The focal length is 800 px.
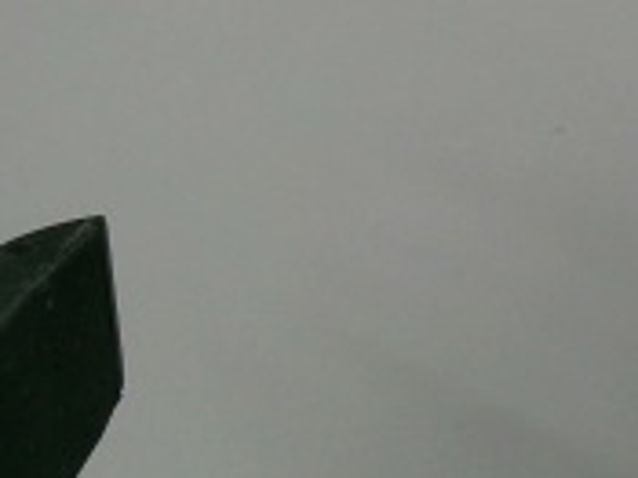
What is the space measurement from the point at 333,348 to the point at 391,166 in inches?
2.60

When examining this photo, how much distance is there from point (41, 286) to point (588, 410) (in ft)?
0.472

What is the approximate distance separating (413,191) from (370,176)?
15mm

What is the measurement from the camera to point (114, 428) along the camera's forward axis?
199 mm

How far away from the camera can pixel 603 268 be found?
209 mm

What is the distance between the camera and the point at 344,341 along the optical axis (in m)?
0.207

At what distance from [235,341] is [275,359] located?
0.013 metres

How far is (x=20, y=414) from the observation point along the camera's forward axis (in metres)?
0.076

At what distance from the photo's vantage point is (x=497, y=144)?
24.4 cm

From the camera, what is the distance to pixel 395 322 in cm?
20.8

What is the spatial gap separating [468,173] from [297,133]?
0.058 m

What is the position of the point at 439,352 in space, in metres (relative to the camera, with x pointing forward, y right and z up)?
(0.201, 0.031, -0.029)

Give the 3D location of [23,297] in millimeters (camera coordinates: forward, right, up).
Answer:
(76, -27, -5)

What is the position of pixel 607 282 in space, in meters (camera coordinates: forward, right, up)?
(0.206, 0.077, -0.012)

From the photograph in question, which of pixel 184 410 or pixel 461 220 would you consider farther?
pixel 461 220

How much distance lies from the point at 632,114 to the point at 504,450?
0.401 ft

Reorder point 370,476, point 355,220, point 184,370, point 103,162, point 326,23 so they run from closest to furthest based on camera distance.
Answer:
point 370,476 < point 184,370 < point 355,220 < point 103,162 < point 326,23

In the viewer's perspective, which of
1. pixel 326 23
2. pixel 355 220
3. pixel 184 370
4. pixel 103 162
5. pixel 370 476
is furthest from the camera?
pixel 326 23

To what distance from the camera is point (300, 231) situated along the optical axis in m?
0.232

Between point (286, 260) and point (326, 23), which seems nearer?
point (286, 260)

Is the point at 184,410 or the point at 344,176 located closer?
the point at 184,410

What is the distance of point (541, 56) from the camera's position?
26.7cm

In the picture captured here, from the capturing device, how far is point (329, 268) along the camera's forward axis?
22.2 centimetres
